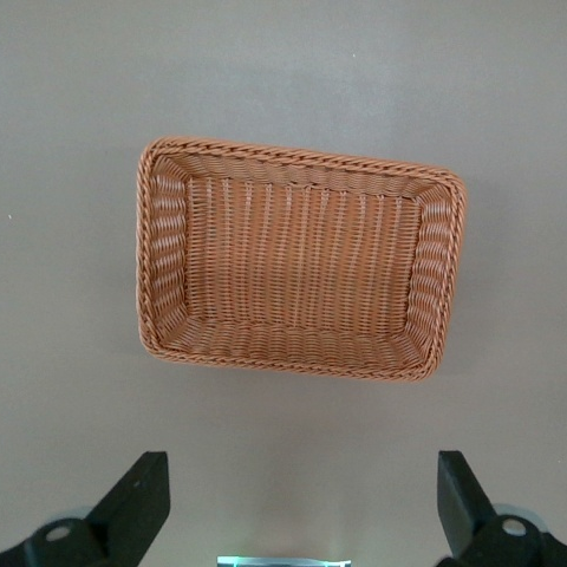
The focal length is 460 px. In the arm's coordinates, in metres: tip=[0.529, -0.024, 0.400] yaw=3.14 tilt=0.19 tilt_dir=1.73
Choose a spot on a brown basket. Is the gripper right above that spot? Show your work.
Brown basket: at (297, 260)
Going straight down, the gripper lands at: (314, 251)
Offset right in the image ~ -0.020 m
Offset up in the image ~ -0.011 m
Image right, in the arm's axes = (cos(yaw), sin(yaw)) = (cos(3.14), sin(3.14)) = (-1.000, 0.002)
Image up, in the arm's axes = (-sin(yaw), cos(yaw)) = (-0.002, -1.000)
Move = offset right * image right + offset up * image up = -0.020 * (-1.000, 0.002) + (-0.011) * (-0.002, -1.000) = (0.020, 0.011) m
Target = tip + move = (0.529, -0.024) + (0.020, 0.011) = (0.549, -0.013) m
Distance to move = sqrt(0.020**2 + 0.011**2) = 0.023 m
Lined up (within 0.02 m)? 0.023 >= 0.02, so no
